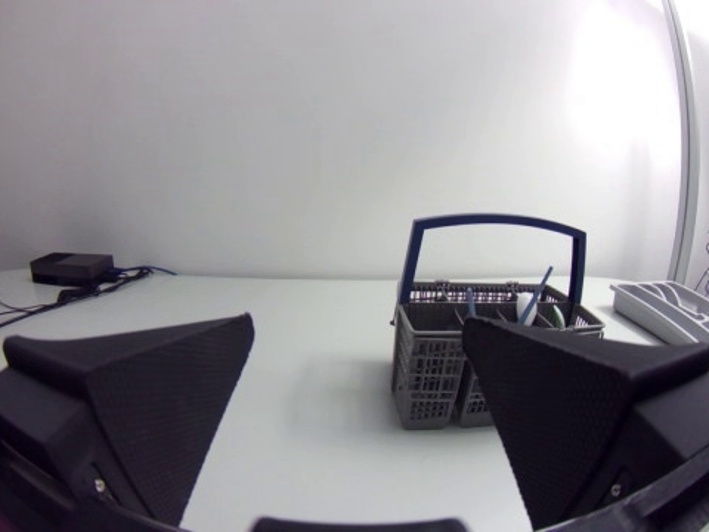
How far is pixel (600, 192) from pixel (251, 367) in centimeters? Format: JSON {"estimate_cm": 107.5}
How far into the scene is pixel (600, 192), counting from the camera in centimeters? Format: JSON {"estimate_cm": 84.1}
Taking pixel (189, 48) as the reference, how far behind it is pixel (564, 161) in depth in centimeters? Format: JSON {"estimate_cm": 18.2}
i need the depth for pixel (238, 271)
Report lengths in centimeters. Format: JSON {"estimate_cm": 79.3}
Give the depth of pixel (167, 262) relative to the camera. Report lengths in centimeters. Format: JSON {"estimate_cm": 76.5}
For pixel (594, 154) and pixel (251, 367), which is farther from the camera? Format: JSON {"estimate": "pixel (594, 154)"}
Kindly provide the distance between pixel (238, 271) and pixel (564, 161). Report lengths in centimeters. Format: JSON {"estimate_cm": 95.0}
